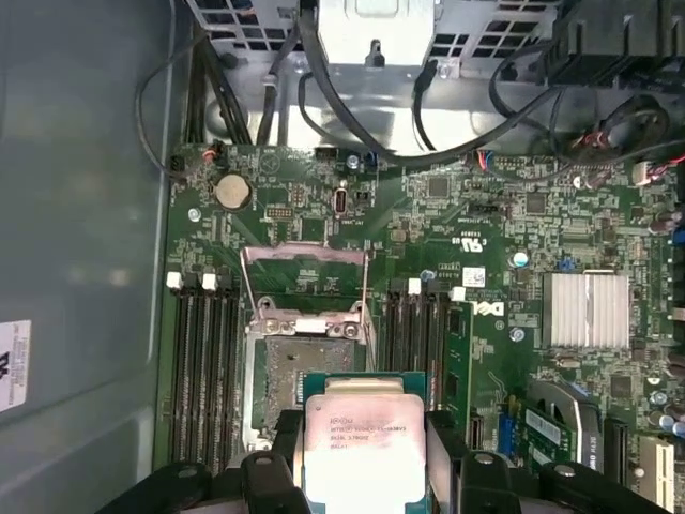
Input: In this photo, which edge of the finned heatsink faces toward the cpu: right or left?
Output: left
Input: To stretch a string straight from the camera to one object, which needs the longer string, the finned heatsink or the cpu?
Output: the finned heatsink
Input: Placing a thin print of this photo face down on a lightbox and looking down through the paper, which side would the finned heatsink appear on: left or right?
Output: left
Input: A caption banner slides in from one edge of the photo. From which edge, top or bottom, must it come to cover the cpu before the finned heatsink?
Output: bottom
Input: If objects were handed over in order from the top of the image to the bottom, which of the finned heatsink or the cpu would be handed over first?
Output: the finned heatsink
